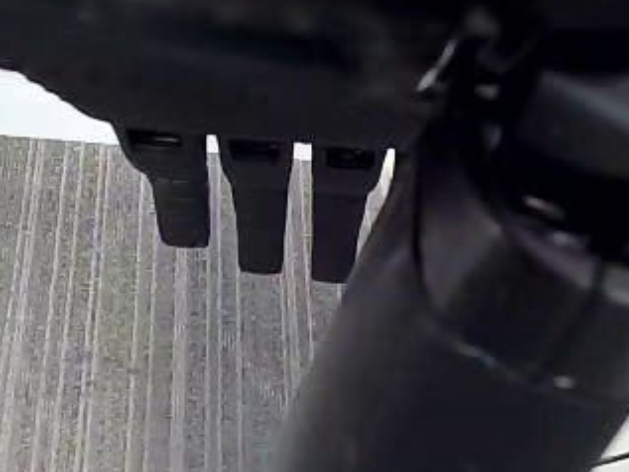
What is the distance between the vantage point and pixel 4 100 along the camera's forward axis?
691mm

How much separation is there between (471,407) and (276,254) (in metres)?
0.10

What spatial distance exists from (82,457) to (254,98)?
605 millimetres

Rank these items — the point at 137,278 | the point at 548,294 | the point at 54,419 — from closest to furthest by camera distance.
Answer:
the point at 548,294 → the point at 54,419 → the point at 137,278

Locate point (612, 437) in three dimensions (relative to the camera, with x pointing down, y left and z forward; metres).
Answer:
(0.021, -0.031, 0.060)

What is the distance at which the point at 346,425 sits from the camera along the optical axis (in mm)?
63

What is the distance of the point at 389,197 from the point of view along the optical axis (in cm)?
6.1

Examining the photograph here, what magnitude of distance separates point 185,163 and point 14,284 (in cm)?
62.3

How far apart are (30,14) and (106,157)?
2.397ft

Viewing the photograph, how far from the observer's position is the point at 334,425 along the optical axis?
6.5cm

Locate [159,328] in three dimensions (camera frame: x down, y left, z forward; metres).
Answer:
(0.102, 0.168, 0.659)

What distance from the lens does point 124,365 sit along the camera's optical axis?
0.63 metres

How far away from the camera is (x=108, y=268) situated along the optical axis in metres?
0.69

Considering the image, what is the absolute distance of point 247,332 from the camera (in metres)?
0.67

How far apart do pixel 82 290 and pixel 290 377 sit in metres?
0.24

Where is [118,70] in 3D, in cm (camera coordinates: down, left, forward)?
(-1.7, 2.0, 6.5)

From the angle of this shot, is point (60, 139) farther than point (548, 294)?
Yes

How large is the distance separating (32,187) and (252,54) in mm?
729

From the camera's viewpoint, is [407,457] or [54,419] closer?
[407,457]

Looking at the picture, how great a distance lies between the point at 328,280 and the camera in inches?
5.49

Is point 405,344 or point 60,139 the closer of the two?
point 405,344

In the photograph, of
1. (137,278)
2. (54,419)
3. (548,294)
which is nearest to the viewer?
(548,294)

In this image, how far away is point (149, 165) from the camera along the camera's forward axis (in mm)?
114
